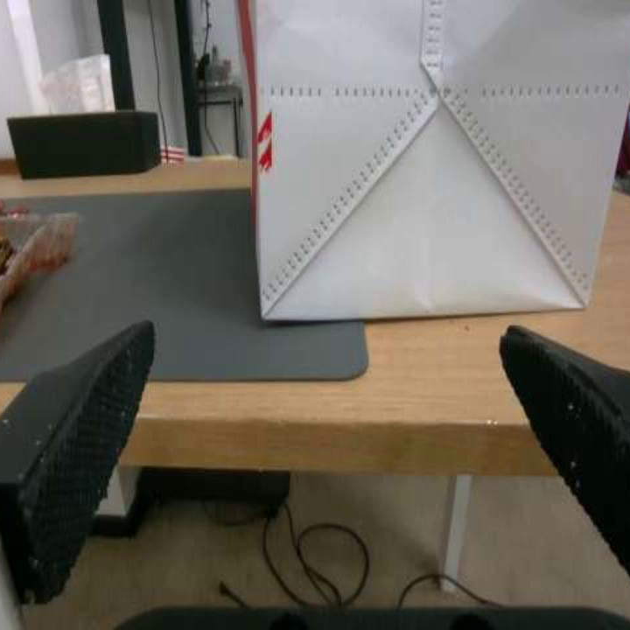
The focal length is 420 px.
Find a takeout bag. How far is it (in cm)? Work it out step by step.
Position in the image: (436, 136)
Edge pixels: (252, 159), (615, 159)
Apparent size = 615 − 252 = 363 px
Actual size ≈ 20.0 cm
Distance from the camera = focal length × actual size / apparent size = 420 × 20.0 / 363 = 23.1 cm
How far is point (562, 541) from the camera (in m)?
1.086
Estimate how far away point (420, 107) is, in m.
0.222
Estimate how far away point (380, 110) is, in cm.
21.9
